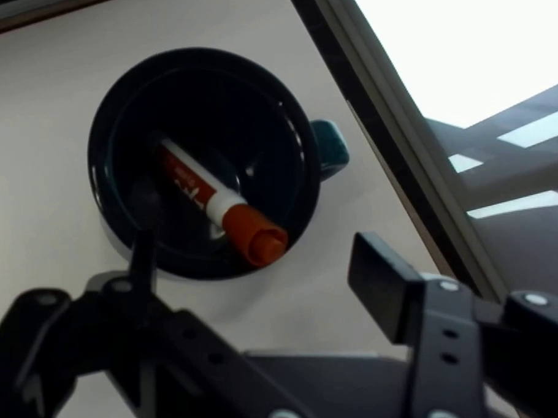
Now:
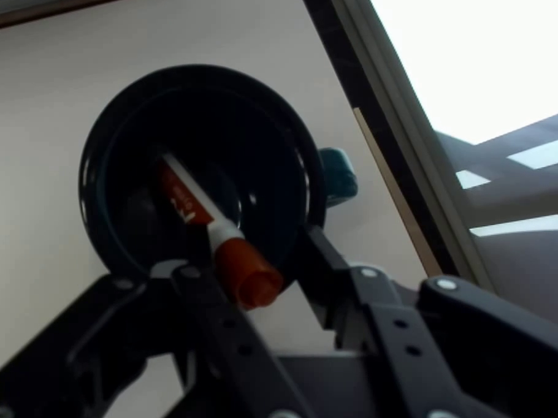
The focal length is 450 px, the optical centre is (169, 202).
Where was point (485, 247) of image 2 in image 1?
[483, 229]
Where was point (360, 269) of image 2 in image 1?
on the gripper
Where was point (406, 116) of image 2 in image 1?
[396, 106]
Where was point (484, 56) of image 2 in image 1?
[466, 41]
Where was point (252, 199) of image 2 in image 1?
[249, 172]
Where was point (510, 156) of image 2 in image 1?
[500, 137]
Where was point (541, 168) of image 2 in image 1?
[531, 146]
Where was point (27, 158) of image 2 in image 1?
[34, 154]
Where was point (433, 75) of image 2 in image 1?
[419, 64]
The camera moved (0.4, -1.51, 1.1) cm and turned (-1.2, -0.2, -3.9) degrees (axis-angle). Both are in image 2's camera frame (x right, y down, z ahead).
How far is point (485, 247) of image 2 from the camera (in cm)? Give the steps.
Match in image 1: (483, 229)
Lens distortion: small
With the camera's turn undone = (483, 229) rotated by (1.2, 0.2, 3.9) degrees = (483, 241)
Shift in y = 241 - 247 = -6 px, too small to triangulate
Estimated depth ≈ 105.3 cm
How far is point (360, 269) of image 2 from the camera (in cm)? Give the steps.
Match in image 1: it moves with the camera, so can't triangulate
Estimated depth ≈ 12.9 cm
